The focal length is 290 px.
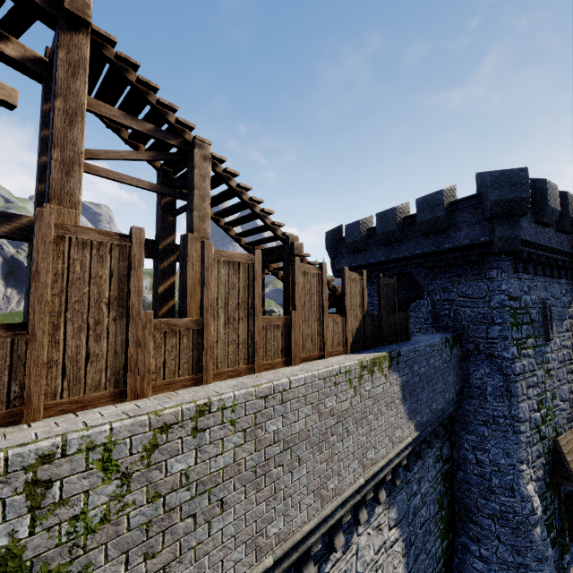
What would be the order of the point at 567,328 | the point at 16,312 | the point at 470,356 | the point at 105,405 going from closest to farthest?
the point at 105,405 < the point at 470,356 < the point at 567,328 < the point at 16,312

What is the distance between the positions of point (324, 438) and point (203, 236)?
4.36 m

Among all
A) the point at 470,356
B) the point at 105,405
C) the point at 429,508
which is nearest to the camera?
the point at 105,405

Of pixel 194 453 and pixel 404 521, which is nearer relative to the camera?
pixel 194 453

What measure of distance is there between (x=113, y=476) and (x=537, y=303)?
1665cm

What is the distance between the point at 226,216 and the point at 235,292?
10.3ft

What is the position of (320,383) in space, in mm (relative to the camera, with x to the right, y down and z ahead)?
(626, 1811, 5340)

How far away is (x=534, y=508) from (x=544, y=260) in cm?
1006

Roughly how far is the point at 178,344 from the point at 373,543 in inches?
297

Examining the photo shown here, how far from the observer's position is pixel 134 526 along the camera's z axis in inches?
117

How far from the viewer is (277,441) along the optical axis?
4.47 metres

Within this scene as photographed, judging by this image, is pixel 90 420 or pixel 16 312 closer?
pixel 90 420

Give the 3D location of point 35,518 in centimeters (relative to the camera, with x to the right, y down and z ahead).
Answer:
(-213, 197, 243)

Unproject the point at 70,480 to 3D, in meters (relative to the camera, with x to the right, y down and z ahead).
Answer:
(-1.98, 1.77, 2.62)

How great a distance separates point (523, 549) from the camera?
1045cm

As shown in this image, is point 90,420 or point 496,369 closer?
point 90,420

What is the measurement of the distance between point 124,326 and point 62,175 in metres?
2.21

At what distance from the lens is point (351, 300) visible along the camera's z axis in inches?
297

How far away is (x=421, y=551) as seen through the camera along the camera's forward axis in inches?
370

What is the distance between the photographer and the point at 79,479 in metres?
2.67

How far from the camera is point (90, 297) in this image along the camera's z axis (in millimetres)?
3359

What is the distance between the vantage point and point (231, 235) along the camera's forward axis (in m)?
7.64

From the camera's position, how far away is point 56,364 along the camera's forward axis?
3094 millimetres
